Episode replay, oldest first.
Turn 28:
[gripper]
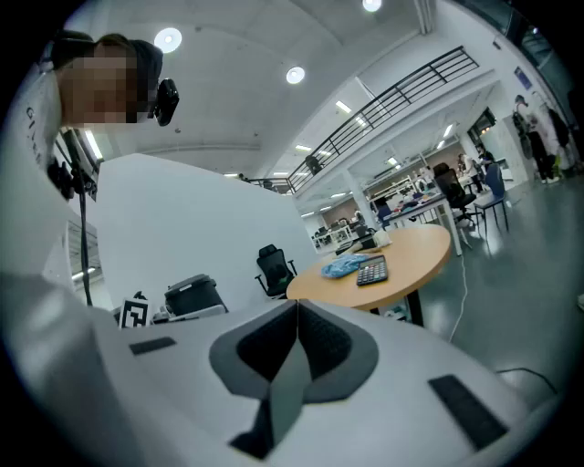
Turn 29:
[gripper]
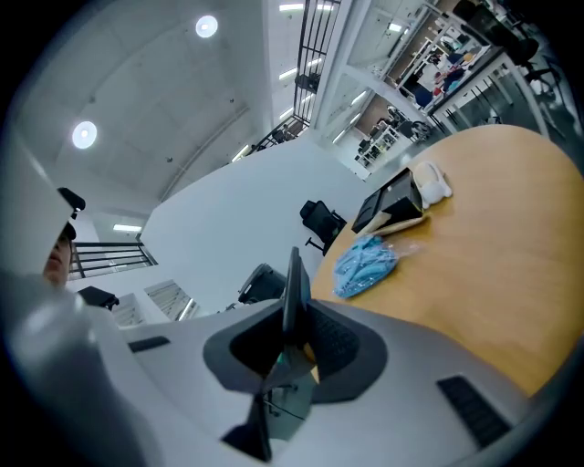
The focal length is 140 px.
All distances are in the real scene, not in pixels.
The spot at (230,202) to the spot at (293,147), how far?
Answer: 1.72 m.
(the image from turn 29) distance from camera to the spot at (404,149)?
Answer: 3.96 m.
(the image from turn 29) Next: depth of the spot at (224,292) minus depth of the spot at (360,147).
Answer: -4.84 m.
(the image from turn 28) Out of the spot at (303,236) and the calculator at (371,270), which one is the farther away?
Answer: The spot at (303,236).
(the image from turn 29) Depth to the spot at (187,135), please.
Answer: 3.92 m.
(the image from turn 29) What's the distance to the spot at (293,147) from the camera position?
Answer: 2.61 m.
